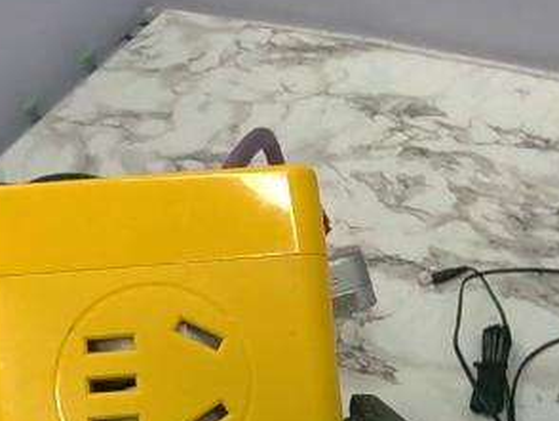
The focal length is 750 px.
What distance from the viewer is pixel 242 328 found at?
114 mm

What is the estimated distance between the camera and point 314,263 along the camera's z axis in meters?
0.119

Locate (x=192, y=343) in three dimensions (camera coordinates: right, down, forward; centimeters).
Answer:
(-1.3, 2.0, 11.2)

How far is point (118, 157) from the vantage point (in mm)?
782

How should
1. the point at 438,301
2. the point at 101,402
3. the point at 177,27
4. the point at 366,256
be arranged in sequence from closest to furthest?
the point at 101,402, the point at 438,301, the point at 366,256, the point at 177,27

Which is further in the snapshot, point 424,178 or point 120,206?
point 424,178

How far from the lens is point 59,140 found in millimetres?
837

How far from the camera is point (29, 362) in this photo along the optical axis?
109 millimetres

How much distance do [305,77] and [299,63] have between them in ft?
0.085

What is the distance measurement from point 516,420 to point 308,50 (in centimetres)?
48.1

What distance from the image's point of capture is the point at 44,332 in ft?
0.362

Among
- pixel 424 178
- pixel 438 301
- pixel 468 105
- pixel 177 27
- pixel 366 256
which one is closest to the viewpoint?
pixel 438 301

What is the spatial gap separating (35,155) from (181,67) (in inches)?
7.60

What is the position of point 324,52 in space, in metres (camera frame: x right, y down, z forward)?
(0.045, -0.162, 0.816)

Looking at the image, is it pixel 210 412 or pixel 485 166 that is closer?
pixel 210 412

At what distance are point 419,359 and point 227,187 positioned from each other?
1.399ft

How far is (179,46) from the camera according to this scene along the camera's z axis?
90.7 cm

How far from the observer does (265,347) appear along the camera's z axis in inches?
4.47

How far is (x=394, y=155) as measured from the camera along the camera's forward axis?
0.675 meters

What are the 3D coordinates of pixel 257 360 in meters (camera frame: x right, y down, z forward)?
(-0.003, 0.023, 0.113)

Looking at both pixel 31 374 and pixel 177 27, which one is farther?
pixel 177 27

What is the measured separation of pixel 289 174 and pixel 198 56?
784 millimetres

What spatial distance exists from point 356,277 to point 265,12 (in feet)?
2.119
